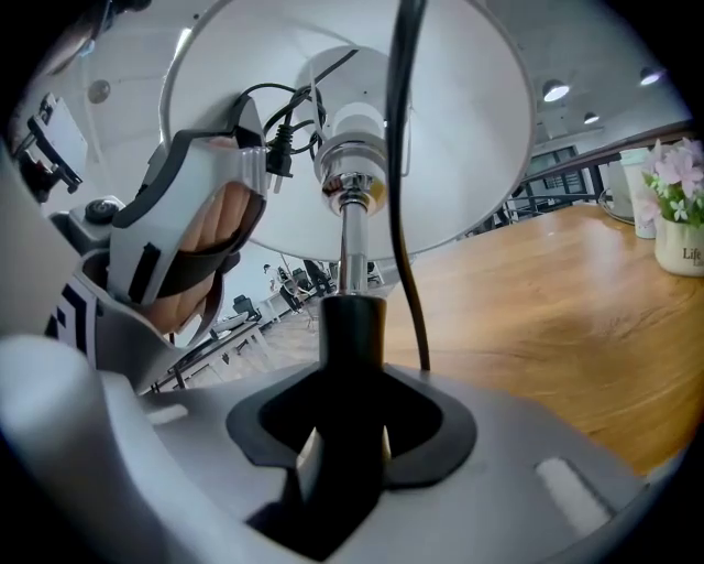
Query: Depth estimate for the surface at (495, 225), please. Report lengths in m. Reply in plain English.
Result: Roughly 2.02 metres.
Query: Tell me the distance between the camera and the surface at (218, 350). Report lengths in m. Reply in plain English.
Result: The camera is 0.90 metres from the surface at (218, 350).
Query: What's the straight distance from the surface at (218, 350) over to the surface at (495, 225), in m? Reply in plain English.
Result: Around 3.55 metres, point to point.
